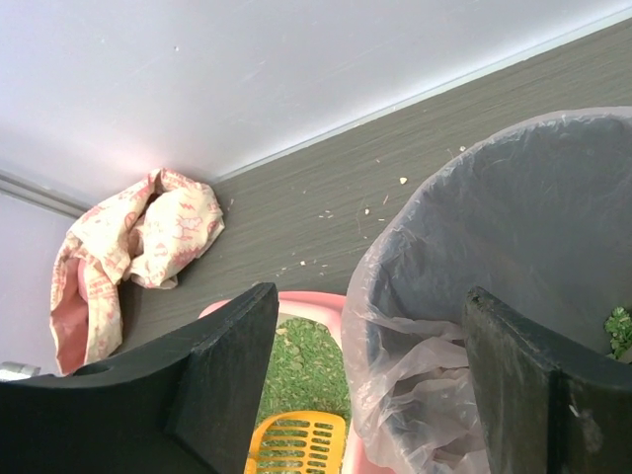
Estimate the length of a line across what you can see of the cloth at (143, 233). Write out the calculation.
True size ≈ 35.5 cm
Endpoints: (52, 330), (193, 182)
Apparent size = √((193 - 52)² + (330 - 182)²) = 204 px
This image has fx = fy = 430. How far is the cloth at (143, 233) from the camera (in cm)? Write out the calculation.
Depth = focal length × true size / apparent size = 430 × 35.5 / 204 = 74.8 cm
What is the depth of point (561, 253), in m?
0.32
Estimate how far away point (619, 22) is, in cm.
53.2
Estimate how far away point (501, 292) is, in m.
0.30
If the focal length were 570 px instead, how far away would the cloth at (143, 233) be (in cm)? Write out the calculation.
Depth = focal length × true size / apparent size = 570 × 35.5 / 204 = 99.2 cm
